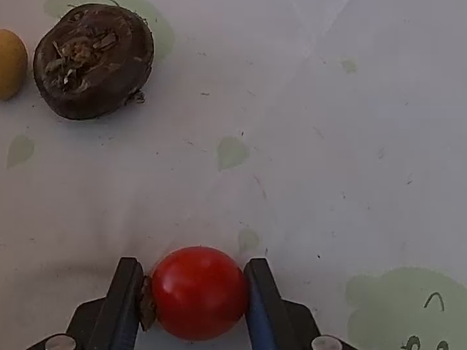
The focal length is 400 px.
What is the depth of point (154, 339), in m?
0.115
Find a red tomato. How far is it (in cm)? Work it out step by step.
Location: (199, 292)
Opposite edges: (154, 303), (246, 283)
Apparent size = √((246 - 154)² + (303 - 283)²) = 94 px
Real size ≈ 2.6 cm
Depth = focal length · real size / apparent size = 400 · 2.6 / 94 = 11.1 cm
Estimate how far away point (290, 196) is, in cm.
13.2
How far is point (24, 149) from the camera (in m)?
0.139
